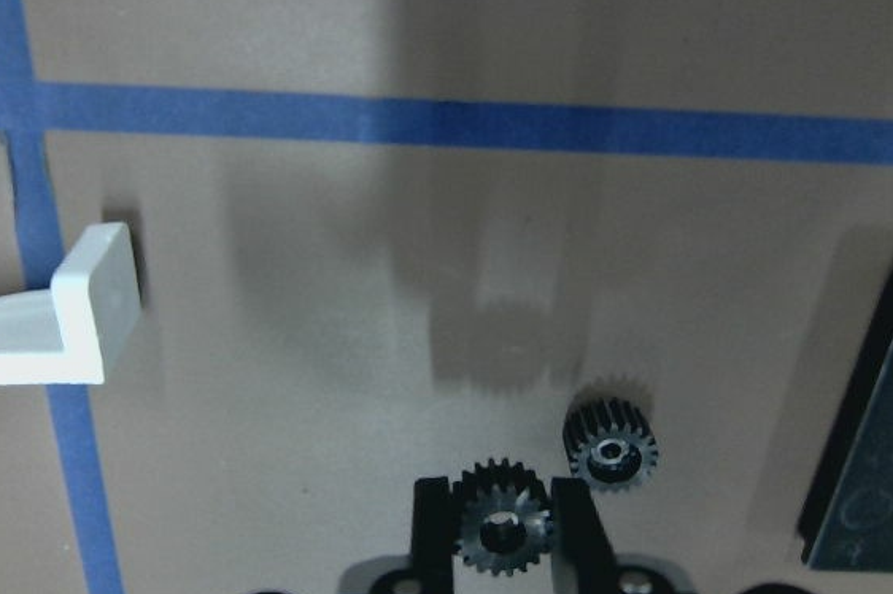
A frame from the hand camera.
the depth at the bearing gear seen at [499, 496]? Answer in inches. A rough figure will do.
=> 6 in
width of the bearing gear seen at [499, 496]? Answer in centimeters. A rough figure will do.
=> 2 cm
